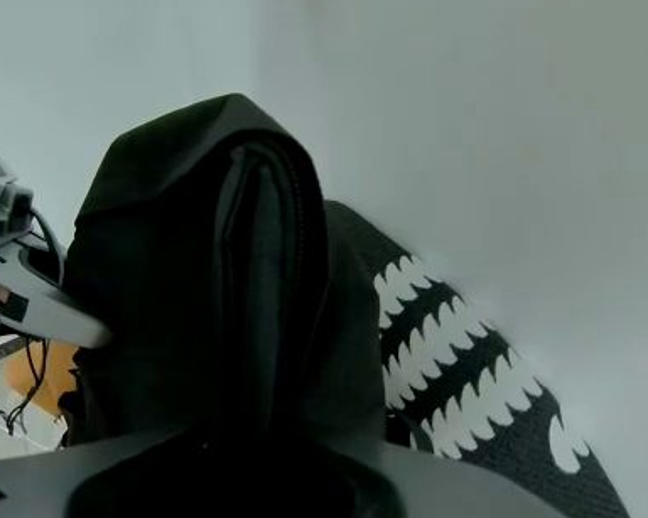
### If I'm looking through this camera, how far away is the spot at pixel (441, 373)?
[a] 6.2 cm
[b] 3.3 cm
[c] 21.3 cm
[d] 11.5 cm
c

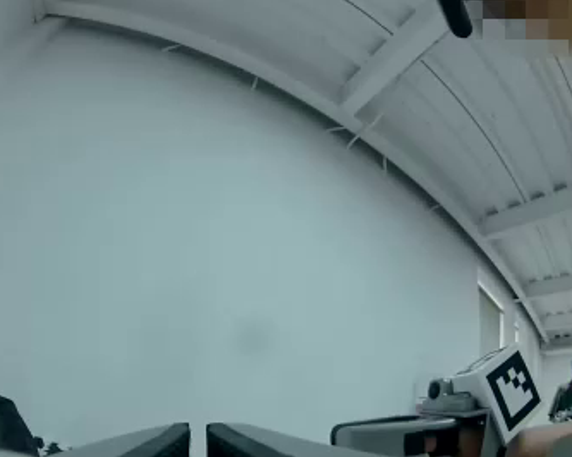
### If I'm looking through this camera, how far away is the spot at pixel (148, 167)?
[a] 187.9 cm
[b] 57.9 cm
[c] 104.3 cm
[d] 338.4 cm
c

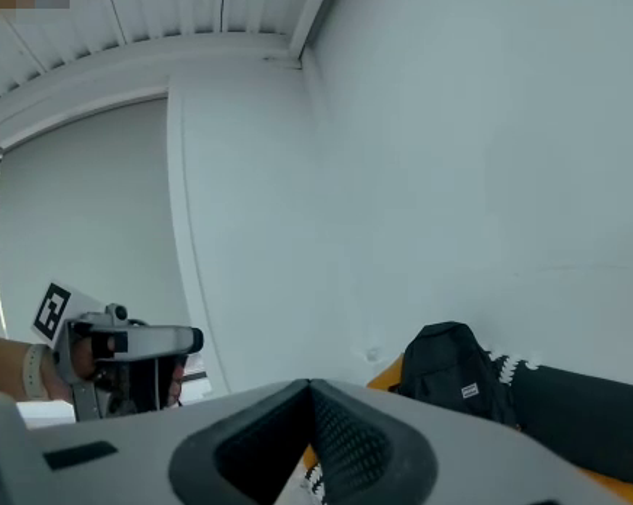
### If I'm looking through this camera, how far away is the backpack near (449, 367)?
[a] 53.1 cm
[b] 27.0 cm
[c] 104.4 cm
a

